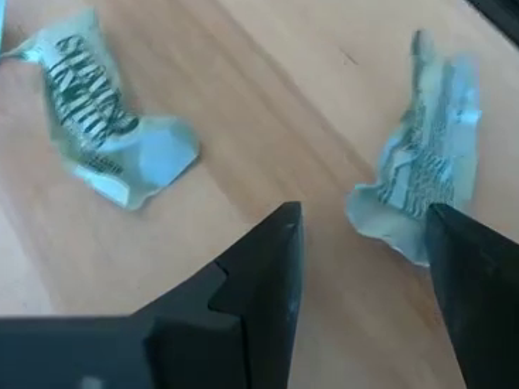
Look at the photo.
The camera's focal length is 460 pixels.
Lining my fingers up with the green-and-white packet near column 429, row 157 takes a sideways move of 1.6 centimeters to the right.
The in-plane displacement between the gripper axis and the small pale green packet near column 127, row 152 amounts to 5.6 centimeters to the left and 1.7 centimeters up.
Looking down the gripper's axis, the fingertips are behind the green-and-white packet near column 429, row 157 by 1.0 centimeters.
